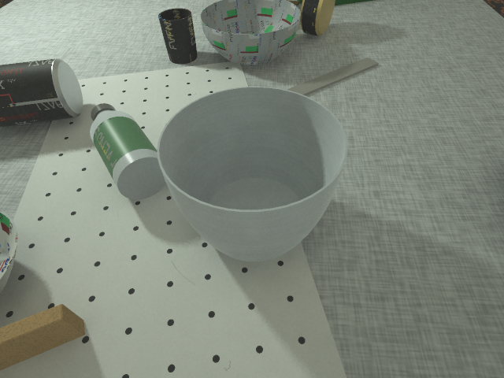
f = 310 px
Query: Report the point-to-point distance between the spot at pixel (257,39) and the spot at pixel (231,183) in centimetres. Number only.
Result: 24
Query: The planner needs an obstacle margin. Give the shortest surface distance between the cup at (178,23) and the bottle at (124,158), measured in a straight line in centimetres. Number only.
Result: 17
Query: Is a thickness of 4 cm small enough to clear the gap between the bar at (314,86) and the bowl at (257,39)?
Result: yes
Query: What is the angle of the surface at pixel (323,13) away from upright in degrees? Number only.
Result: 1
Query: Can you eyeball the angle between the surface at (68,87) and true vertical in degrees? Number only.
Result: 0
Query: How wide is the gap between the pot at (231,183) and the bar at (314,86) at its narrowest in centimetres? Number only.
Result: 12
